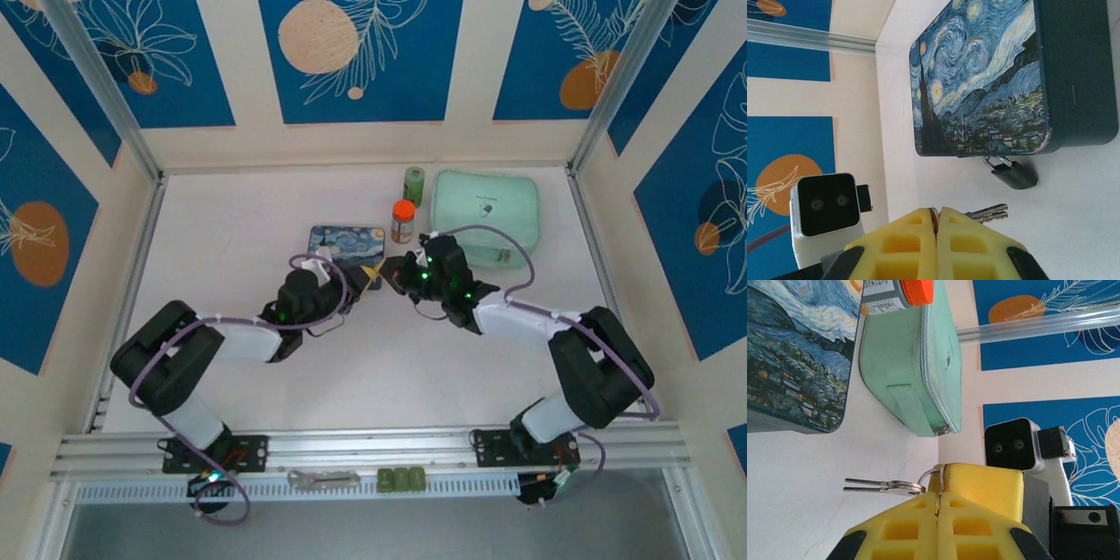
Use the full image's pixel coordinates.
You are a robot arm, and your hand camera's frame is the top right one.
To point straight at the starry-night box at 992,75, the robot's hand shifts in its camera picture up.
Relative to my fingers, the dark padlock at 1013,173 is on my right.
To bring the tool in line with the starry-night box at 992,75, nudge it right.
